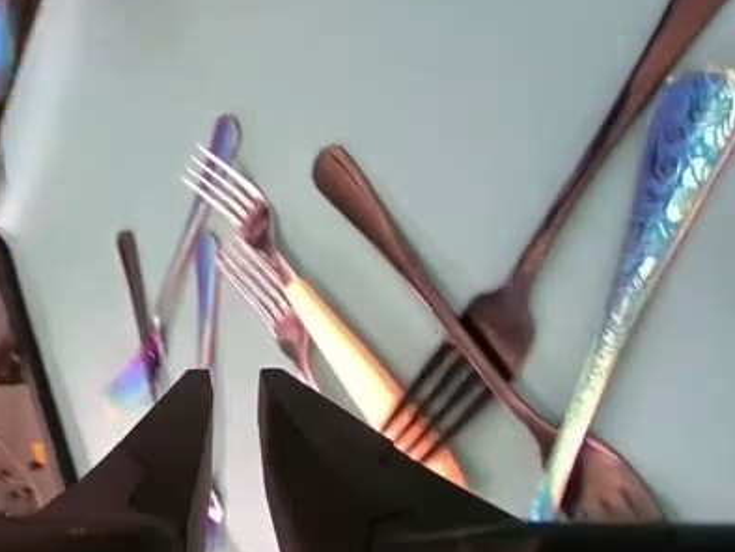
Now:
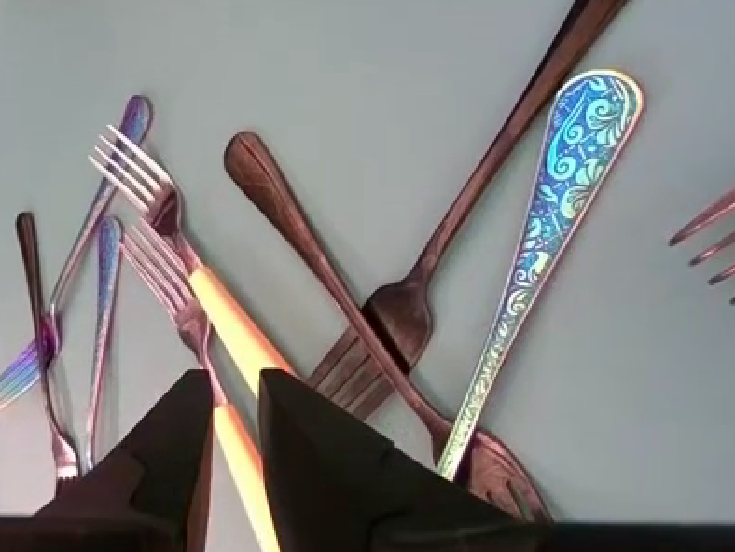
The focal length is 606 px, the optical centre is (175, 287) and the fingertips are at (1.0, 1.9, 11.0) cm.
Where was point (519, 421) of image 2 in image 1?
[632, 428]
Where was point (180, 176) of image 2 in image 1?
[271, 191]
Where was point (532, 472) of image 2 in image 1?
[649, 480]
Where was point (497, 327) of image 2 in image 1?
[601, 333]
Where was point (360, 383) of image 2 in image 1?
[461, 391]
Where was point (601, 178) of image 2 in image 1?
[710, 179]
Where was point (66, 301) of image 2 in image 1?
[169, 313]
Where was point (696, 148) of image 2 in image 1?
out of view
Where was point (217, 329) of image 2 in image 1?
[314, 339]
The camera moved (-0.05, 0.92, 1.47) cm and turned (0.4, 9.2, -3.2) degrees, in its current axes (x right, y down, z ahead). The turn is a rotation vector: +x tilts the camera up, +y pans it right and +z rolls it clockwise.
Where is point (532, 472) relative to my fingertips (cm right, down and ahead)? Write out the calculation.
Match in image 1: (649, 480)
Lens distortion: small, but the shift is too small to rely on once the turn is undone
Depth by eye ≈ 16.8 cm
Right of the camera = (x - centre x) × depth / focal length = (532 - 175) × 16.8 / 606 = 9.9 cm
Down from the camera = (y - centre y) × depth / focal length = (472 - 287) × 16.8 / 606 = 5.1 cm
Offset = (right, down, depth) - fingertips = (9.9, 5.1, 16.8) - (1.0, 1.9, 11.0) = (8.9, 3.2, 5.8) cm
If I closed now, would that point be between the fingertips? no
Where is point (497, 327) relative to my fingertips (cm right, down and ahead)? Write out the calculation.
Match in image 1: (601, 333)
Lens distortion: small, but the shift is too small to rely on once the turn is undone
Depth by eye ≈ 17.5 cm
Right of the camera = (x - centre x) × depth / focal length = (497 - 175) × 17.5 / 606 = 9.3 cm
Down from the camera = (y - centre y) × depth / focal length = (327 - 287) × 17.5 / 606 = 1.2 cm
Offset = (right, down, depth) - fingertips = (9.3, 1.2, 17.5) - (1.0, 1.9, 11.0) = (8.3, -0.7, 6.5) cm
If I closed now, would that point be between the fingertips? no
